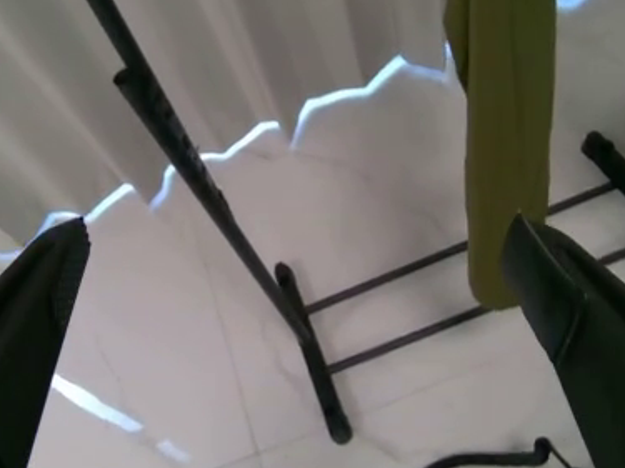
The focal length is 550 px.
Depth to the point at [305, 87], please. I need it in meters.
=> 1.455m
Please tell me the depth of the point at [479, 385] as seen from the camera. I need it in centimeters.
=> 103.7cm
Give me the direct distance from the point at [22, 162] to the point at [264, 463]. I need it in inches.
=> 36.7in
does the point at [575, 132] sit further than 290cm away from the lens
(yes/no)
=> no
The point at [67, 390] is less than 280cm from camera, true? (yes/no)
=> yes
